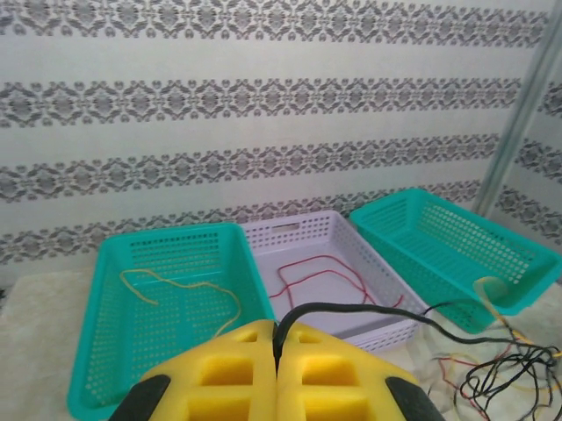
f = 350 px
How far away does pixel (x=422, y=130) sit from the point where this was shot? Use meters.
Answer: 0.805 meters
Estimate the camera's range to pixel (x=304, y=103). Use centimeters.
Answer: 68.4 centimeters
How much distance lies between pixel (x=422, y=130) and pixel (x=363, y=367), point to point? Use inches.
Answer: 33.0 inches
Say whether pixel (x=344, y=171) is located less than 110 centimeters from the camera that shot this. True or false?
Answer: true
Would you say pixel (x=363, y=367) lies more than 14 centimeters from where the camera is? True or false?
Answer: false
